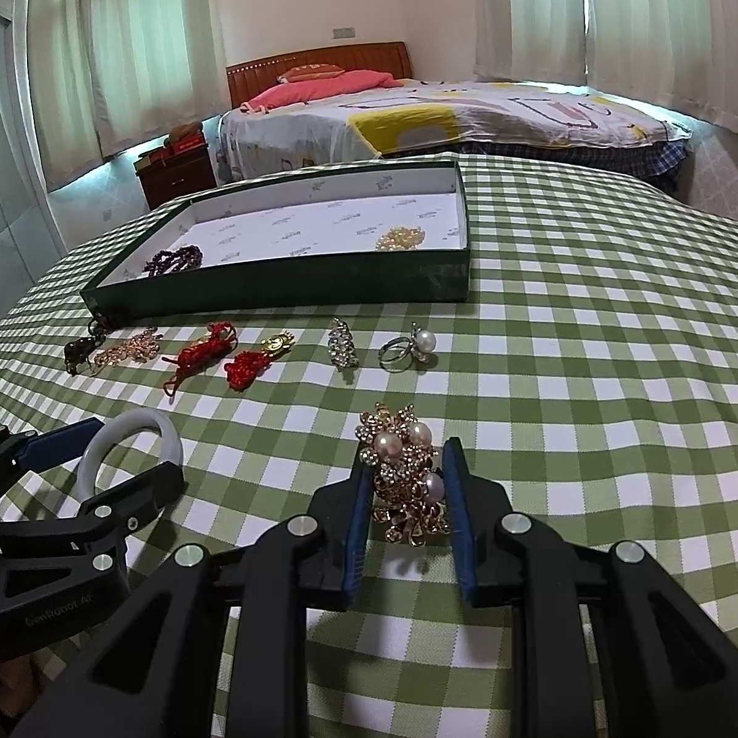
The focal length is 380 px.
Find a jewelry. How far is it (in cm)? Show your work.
Location: (400, 237)
Opposite edges: (379, 239), (424, 239)
Apparent size = 424 - 379 = 45 px
Actual size ~ 3.2 cm
Distance from the camera = focal length * actual size / apparent size = 380 * 3.2 / 45 = 27.0 cm
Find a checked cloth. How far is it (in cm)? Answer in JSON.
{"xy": [639, 364], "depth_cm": 17.4}
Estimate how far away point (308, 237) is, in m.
0.316
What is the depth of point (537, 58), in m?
1.349
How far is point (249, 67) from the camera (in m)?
1.773
